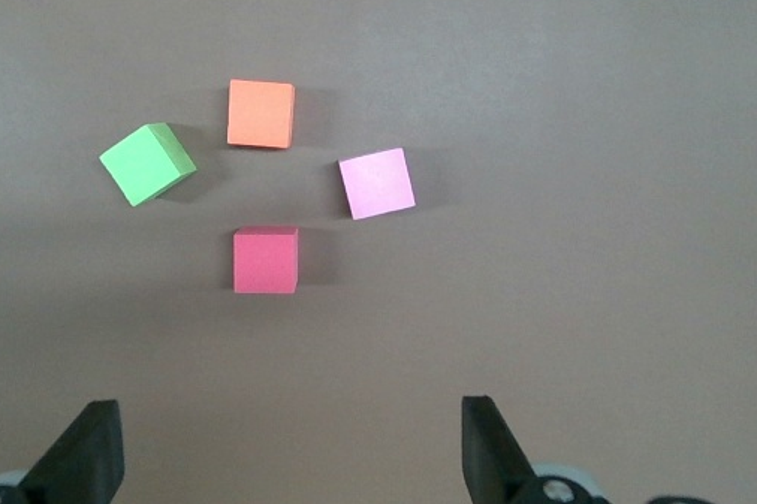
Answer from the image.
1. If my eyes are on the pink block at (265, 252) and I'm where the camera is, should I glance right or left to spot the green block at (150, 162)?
left
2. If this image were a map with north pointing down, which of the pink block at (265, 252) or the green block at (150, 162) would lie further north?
the pink block
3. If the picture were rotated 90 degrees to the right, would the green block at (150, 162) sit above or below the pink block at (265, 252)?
above
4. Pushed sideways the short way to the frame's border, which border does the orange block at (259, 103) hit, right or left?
left
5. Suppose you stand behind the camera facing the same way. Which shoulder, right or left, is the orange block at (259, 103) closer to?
left
